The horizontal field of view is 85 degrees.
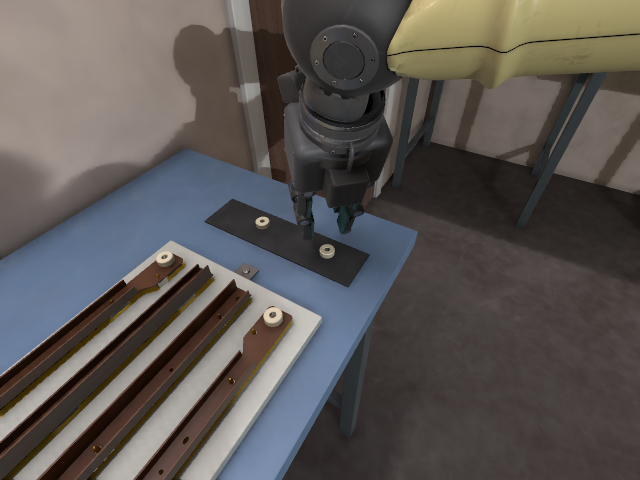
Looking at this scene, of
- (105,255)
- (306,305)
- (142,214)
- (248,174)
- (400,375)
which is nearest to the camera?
(306,305)

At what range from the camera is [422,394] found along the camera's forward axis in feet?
3.626

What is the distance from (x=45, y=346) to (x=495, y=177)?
6.800 ft

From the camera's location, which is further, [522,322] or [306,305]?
[522,322]

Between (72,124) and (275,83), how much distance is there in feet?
1.501

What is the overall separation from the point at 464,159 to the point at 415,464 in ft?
5.461

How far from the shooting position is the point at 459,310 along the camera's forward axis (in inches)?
52.15

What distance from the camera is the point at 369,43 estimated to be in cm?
17.2

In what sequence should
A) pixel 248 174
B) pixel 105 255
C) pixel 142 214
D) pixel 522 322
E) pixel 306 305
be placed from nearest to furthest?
pixel 306 305
pixel 105 255
pixel 142 214
pixel 248 174
pixel 522 322

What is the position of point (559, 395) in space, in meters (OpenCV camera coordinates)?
(0.753, 0.489, 1.098)

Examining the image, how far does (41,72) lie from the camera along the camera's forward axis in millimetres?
419

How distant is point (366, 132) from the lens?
251mm

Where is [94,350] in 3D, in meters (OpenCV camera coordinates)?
(-0.223, 0.109, 0.345)

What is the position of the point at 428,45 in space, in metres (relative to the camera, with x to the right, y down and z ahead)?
(0.053, -0.095, 0.171)

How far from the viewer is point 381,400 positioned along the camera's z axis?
1.094 meters

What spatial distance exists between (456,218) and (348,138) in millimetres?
1585

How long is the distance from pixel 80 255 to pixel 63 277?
37 mm

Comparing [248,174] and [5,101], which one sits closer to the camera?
[5,101]

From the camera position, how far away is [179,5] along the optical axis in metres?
0.538

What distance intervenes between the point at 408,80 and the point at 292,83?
1.518 meters

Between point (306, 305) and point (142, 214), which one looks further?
point (142, 214)

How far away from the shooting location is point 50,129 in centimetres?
44.8

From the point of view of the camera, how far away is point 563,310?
51.93 inches
